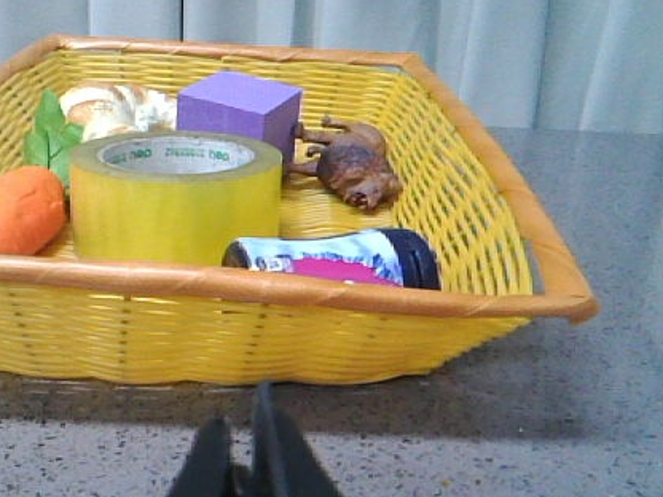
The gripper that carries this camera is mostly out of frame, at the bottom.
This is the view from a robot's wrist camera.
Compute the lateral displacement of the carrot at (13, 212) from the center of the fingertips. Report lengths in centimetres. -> Left: 11.0 cm.
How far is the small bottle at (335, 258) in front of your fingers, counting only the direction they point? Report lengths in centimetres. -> 18.2 cm.
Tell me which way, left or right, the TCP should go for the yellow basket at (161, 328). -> Left.
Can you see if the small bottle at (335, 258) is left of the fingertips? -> No.
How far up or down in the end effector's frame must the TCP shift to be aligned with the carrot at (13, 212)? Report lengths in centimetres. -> Down: 4.0 cm.
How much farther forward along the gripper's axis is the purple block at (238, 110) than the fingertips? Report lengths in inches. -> 14.5 in.
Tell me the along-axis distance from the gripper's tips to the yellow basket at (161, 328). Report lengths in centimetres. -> 14.2 cm.
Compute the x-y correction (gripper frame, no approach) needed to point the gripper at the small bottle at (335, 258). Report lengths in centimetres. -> Right: 3.4 cm, down: 3.3 cm.
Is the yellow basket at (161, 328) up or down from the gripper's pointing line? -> Down.
